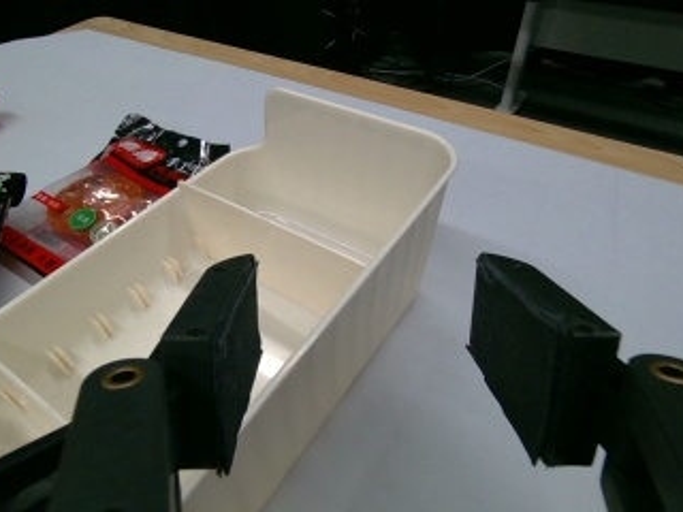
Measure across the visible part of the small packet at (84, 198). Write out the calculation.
Actual size ~ 15.2 cm
Edge pixels: (9, 251), (179, 133)
Size in the image = sqrt((179 - 9)**2 + (251 - 133)**2) = 207 px
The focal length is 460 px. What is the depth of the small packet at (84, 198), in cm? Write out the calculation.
Distance = focal length * actual size / size in the image = 460 * 15.2 / 207 = 33.8 cm
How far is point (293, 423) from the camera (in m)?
0.17
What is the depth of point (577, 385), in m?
0.07
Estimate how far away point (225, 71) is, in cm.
48.5
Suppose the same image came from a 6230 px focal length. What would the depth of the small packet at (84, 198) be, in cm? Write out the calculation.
Distance = focal length * actual size / size in the image = 6230 * 15.2 / 207 = 457.5 cm
